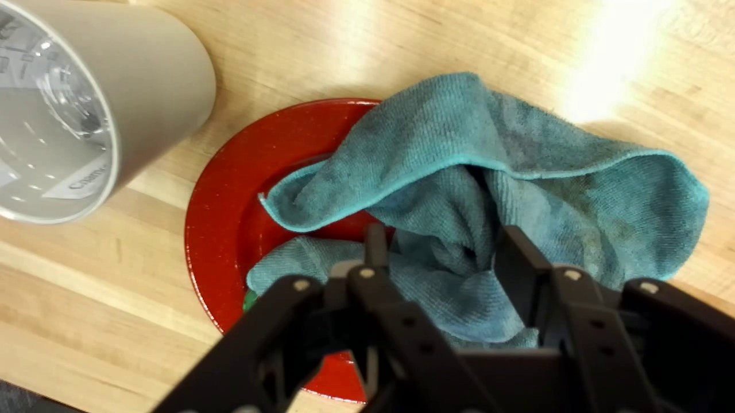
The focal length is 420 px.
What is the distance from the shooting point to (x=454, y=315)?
224 millimetres

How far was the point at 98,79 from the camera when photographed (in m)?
0.17

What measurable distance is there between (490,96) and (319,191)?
11.4 cm

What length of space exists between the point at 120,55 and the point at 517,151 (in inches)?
7.84

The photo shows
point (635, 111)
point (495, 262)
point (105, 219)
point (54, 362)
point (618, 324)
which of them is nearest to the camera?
point (618, 324)

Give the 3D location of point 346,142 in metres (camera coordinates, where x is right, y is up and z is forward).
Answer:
(-0.013, 0.038, 0.244)

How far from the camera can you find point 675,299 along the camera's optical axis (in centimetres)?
11.2

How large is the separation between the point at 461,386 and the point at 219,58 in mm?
263

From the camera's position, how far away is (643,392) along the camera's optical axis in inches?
2.88

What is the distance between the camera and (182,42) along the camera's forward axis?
241 millimetres

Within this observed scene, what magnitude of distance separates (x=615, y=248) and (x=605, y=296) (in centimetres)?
16.0

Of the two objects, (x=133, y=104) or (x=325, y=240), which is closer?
(x=133, y=104)

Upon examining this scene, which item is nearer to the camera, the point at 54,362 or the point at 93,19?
the point at 93,19

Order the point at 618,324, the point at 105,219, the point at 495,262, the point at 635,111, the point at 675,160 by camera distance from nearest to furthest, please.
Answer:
the point at 618,324, the point at 495,262, the point at 675,160, the point at 635,111, the point at 105,219

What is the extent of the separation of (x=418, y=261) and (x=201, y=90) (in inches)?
6.60

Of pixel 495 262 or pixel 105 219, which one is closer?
pixel 495 262

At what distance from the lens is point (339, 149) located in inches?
9.81

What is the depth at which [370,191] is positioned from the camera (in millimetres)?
231

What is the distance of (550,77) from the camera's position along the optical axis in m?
0.25

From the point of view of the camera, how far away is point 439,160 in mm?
198

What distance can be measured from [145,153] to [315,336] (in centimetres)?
14.3

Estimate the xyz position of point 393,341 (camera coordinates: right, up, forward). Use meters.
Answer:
(0.005, -0.028, 0.088)

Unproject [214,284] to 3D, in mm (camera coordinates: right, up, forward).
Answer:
(-119, -60, 328)
